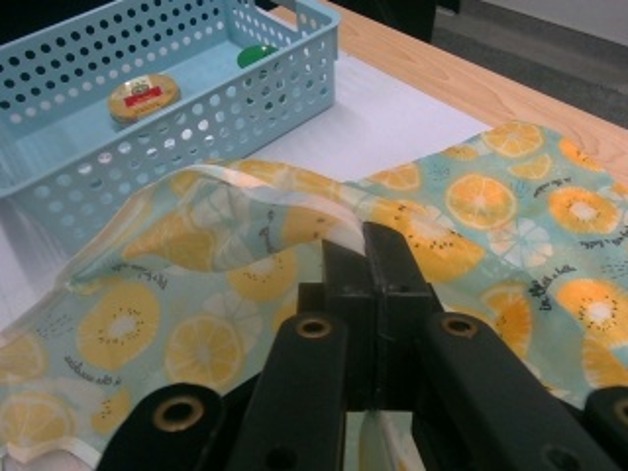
What depth would a depth sensor at the camera report for the surface at [340, 44]? Measure in inches. Roughly is fine. Spell it out. Twenty-one inches
Tell me how far into the scene the point at pixel [544, 244] sits, measured from the camera. Measure in inches. Roughly is fine. Spell it out. Eleven inches
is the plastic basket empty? No, there are items in it.
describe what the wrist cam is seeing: A black gripper is at a fruit-print cloth on a table, with a light blue plastic basket holding a couple of small items behind it.
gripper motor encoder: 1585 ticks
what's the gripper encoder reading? 1585 ticks
Estimate depth: the surface at [61, 50]. Measure in inches. Roughly is fine. Spell it out. Sixteen inches
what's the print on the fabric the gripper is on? It has yellow and orange fruit slices printed on a pale green-blue background.
